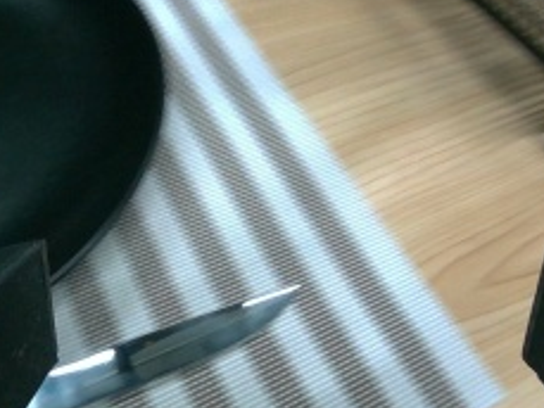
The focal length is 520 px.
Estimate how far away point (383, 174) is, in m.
0.211
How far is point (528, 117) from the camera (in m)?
0.236
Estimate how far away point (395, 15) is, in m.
0.264
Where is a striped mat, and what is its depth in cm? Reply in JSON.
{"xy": [310, 319], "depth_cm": 17.6}
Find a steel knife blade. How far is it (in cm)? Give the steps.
Pixel: (155, 347)
Edge pixels: (149, 335), (164, 373)
Span in the image = √((164 − 149)² + (373 − 335)²) = 41 px
Physical span ≈ 1.3 cm
Depth = focal length × physical span / span in the image = 520 × 1.3 / 41 = 16.5 cm
